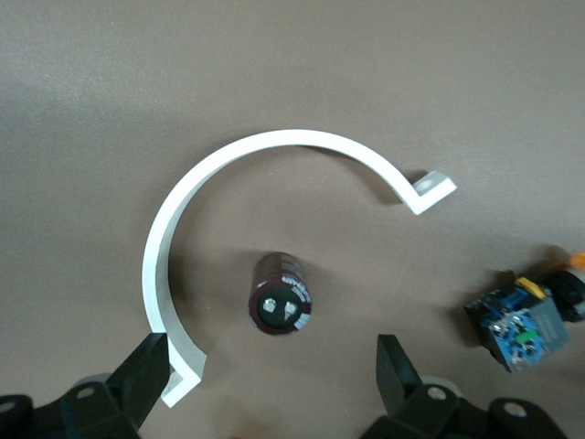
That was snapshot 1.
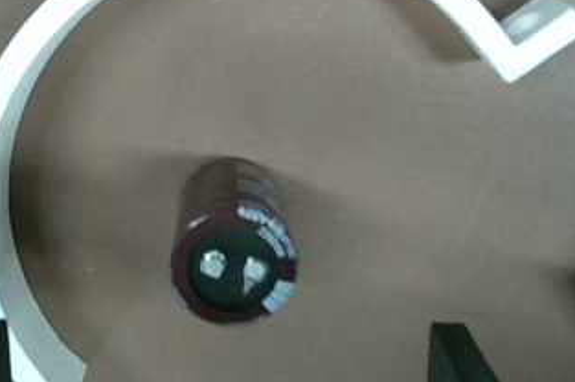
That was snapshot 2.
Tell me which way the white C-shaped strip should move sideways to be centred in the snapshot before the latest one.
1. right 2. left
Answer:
1
